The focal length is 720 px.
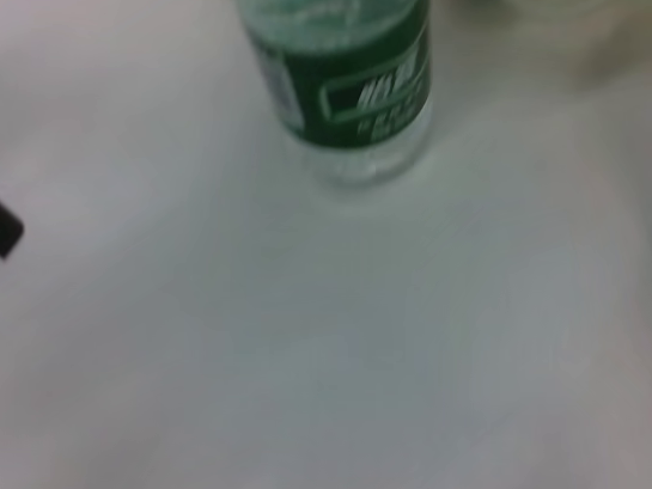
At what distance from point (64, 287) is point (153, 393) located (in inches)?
2.30

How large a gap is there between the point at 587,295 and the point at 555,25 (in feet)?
0.377

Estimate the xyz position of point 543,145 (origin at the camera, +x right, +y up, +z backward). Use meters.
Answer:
(0.082, 0.037, -0.273)

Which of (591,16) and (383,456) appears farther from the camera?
(591,16)

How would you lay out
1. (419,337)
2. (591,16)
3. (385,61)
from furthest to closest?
(591,16) > (419,337) > (385,61)

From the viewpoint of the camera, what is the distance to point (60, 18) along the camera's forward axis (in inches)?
13.27

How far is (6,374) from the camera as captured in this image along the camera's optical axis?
0.893 feet

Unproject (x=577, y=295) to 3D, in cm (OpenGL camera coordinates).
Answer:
(8.7, -1.8, -24.9)

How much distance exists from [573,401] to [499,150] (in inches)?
3.83

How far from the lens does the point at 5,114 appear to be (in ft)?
1.052

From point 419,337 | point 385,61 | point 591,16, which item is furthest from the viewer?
point 591,16

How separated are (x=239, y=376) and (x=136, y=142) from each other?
0.111 m

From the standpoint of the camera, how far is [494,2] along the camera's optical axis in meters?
0.301

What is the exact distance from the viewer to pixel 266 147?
29.3 cm

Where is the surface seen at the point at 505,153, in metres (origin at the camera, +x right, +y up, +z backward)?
(0.068, 0.035, -0.274)

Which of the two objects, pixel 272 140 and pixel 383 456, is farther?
pixel 272 140

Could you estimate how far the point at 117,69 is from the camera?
32.0cm

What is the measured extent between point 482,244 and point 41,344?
168 millimetres

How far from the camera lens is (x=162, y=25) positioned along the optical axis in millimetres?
326

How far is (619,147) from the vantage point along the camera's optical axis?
268 millimetres

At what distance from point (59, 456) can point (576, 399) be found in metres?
0.177

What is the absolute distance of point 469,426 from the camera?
0.237 m
